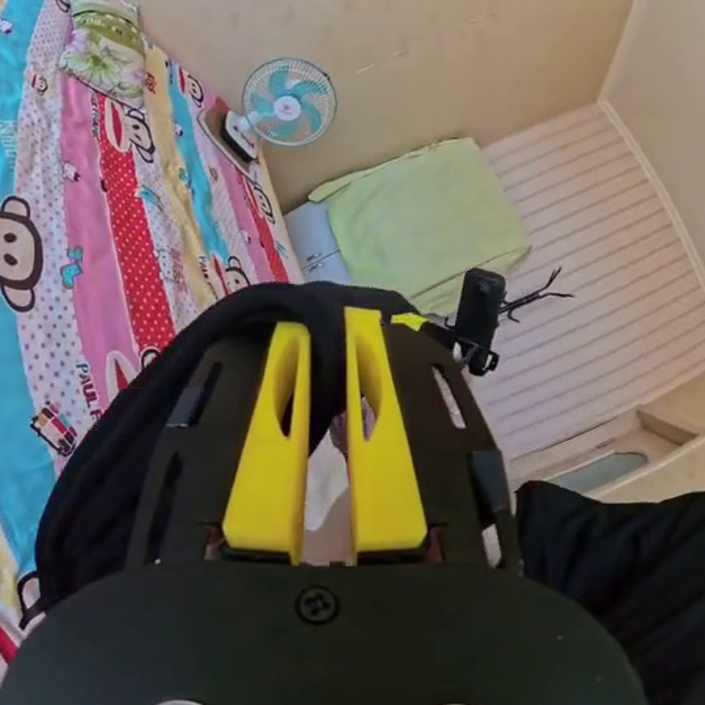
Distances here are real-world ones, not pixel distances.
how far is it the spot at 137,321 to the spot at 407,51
1.87 m

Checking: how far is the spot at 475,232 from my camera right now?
2.31 m

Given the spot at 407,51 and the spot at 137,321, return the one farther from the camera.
the spot at 407,51

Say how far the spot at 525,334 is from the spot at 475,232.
0.91 m

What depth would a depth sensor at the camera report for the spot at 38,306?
0.46 m

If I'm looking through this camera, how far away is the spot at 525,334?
2.68 m

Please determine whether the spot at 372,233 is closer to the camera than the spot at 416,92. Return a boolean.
false

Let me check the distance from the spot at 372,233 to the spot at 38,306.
2.16 m

